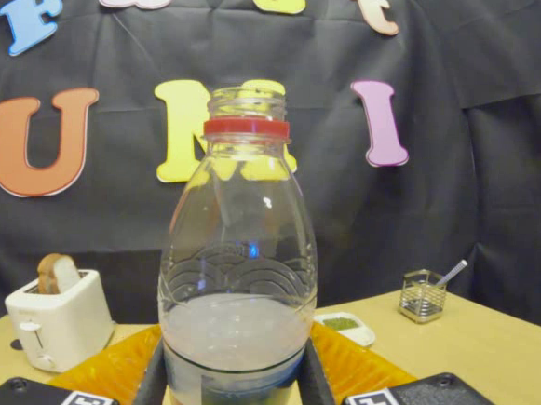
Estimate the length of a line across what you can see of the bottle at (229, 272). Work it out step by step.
Actual size ≈ 5.5 cm
Opposite edges: (160, 270), (316, 275)
Size in the image = √((316 − 160)² + (275 − 270)²) = 156 px
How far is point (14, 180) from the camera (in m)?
0.627
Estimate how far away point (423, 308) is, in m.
0.506
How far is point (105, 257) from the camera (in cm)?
65.7
